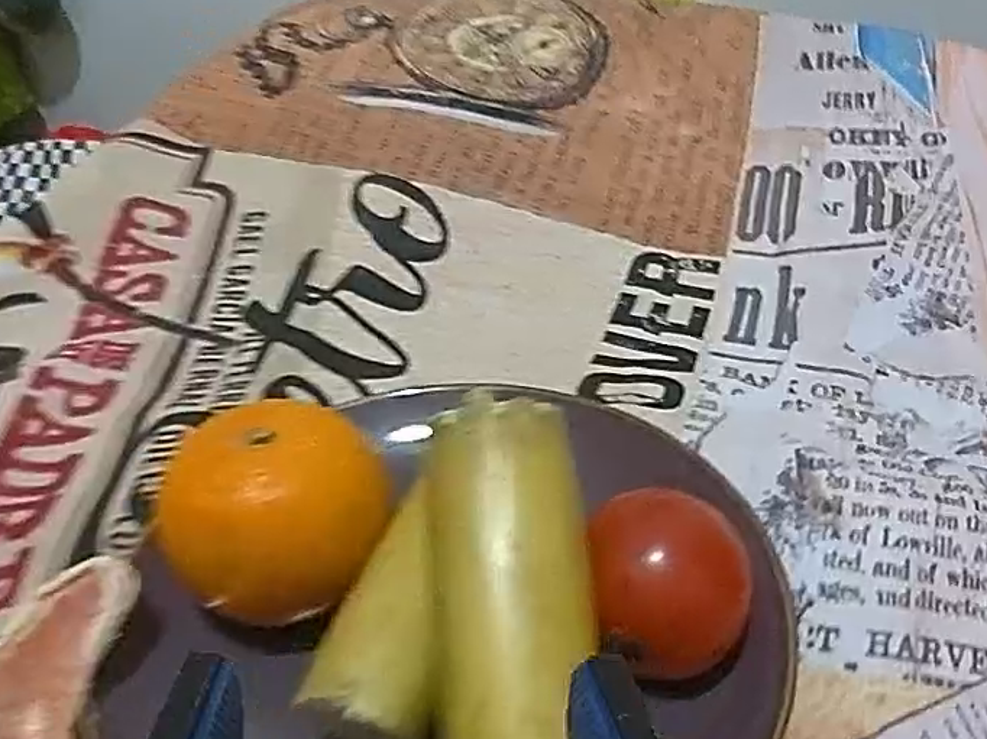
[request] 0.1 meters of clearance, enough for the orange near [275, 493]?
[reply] Yes
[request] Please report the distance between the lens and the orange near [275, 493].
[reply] Approx. 23.4 centimeters
